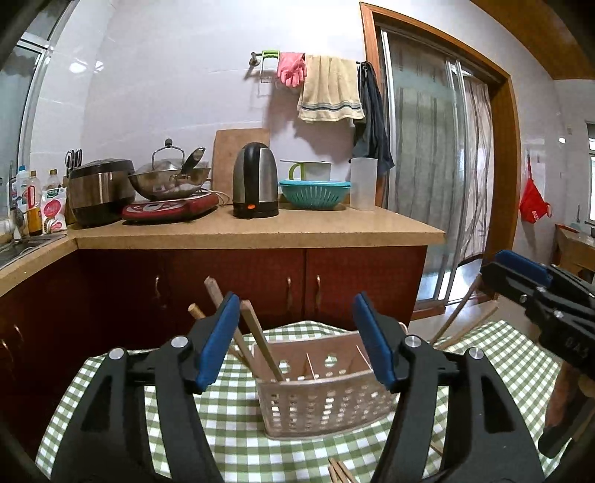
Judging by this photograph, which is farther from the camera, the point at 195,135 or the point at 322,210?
the point at 195,135

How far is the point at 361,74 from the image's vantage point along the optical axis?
0.881 m

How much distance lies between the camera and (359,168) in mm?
866

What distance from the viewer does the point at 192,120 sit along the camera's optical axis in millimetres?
929

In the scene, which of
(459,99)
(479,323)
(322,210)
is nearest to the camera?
(479,323)

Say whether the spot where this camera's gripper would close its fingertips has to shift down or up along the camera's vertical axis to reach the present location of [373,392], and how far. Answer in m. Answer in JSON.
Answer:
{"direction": "down", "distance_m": 0.136}

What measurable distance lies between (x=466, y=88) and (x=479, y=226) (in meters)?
1.252

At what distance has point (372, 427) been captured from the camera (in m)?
0.232

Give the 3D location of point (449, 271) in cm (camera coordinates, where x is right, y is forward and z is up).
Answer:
(118.5, 149.4, -24.7)

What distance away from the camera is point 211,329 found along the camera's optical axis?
0.286ft

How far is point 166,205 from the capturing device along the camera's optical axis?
622mm

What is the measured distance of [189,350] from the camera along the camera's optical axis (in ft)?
0.239

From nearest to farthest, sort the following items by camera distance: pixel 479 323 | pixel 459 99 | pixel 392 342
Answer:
pixel 392 342 < pixel 479 323 < pixel 459 99

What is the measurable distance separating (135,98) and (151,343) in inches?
47.81

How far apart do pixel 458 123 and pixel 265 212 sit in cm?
153.9

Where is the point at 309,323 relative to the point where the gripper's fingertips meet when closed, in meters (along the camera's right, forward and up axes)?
(0.030, 0.397, -0.167)

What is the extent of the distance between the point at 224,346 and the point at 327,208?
81.5 centimetres

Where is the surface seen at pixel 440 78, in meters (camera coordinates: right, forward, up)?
(1.115, 1.180, 1.257)

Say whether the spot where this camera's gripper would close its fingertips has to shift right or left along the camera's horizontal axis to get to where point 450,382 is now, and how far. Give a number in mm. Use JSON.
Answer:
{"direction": "right", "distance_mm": 60}

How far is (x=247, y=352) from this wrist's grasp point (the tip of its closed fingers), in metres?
0.076

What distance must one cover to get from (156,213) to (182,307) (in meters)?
0.288

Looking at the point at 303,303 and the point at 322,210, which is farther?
the point at 322,210

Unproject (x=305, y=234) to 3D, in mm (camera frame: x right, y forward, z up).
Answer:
(20, 532, 12)

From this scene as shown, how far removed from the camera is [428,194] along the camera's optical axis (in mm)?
1441

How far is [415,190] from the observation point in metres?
1.428

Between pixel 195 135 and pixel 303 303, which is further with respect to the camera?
pixel 195 135

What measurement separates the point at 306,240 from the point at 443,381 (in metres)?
0.478
